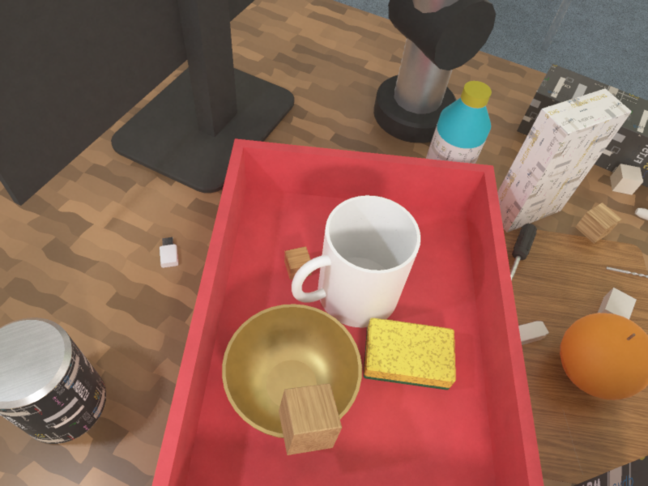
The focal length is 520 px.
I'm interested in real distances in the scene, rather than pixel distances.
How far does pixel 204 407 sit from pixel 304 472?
111mm

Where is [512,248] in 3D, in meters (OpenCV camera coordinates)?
(0.228, 0.006, 0.634)

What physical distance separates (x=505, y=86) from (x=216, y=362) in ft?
1.987

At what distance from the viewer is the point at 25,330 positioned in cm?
41.4

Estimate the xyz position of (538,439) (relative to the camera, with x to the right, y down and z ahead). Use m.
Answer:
(0.207, 0.189, 0.504)

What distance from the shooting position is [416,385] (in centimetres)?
52.3

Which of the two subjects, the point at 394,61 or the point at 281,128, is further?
the point at 394,61

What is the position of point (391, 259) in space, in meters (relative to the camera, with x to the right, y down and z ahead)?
(0.074, 0.018, 0.573)

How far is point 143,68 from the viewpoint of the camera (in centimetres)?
54.5

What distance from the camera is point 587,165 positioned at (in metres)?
0.596

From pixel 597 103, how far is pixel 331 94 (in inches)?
14.33

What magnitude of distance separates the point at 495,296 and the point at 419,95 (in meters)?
0.298

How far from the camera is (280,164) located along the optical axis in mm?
612

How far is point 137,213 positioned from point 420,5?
0.406 metres

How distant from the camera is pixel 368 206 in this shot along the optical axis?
0.525 metres

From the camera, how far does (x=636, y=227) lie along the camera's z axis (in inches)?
26.29

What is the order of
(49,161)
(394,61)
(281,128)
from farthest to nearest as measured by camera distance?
1. (394,61)
2. (281,128)
3. (49,161)

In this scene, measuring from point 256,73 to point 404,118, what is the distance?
0.797 feet

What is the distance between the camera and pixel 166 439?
40.9 centimetres

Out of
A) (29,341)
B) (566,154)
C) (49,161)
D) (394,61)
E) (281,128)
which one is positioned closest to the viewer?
(29,341)

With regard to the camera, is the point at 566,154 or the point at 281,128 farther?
the point at 281,128

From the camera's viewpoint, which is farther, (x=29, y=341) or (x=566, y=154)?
(x=566, y=154)

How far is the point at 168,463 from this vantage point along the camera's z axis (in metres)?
0.399
